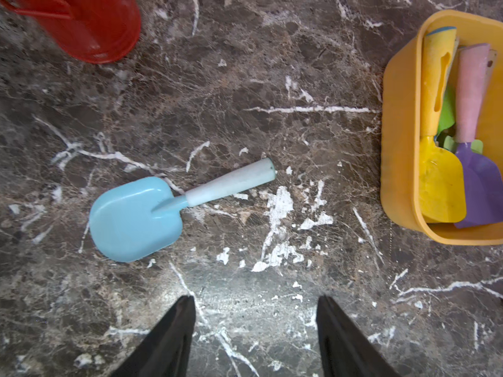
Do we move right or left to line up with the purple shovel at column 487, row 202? right
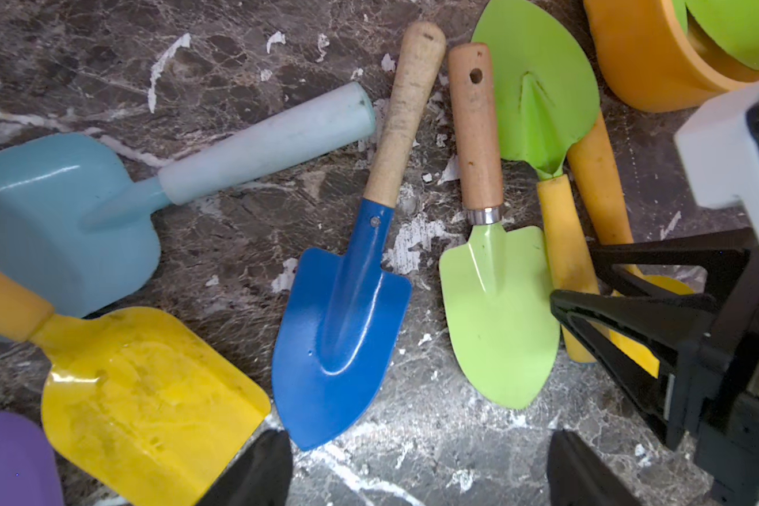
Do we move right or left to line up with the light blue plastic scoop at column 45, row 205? left
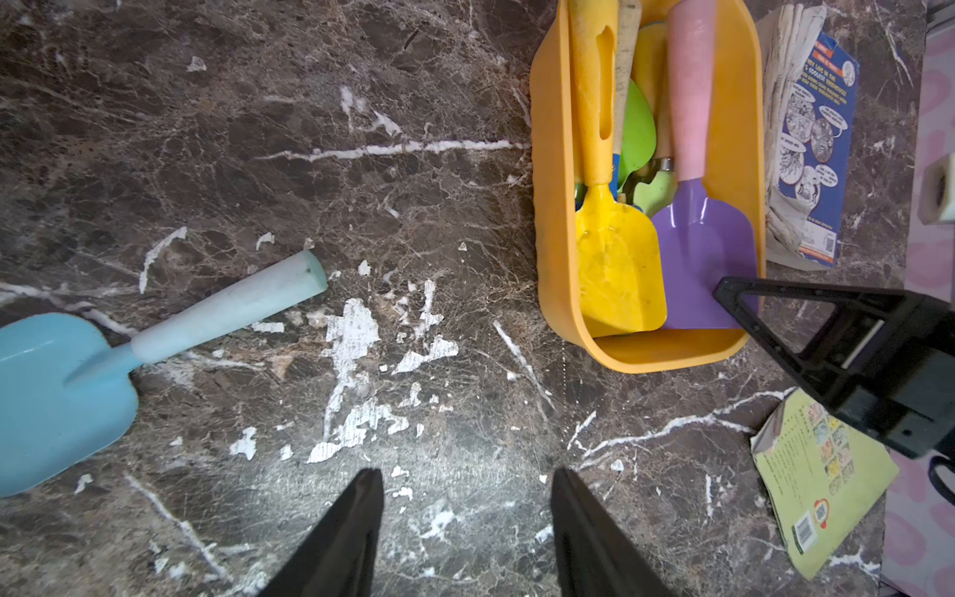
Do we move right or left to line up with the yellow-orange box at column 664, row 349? right
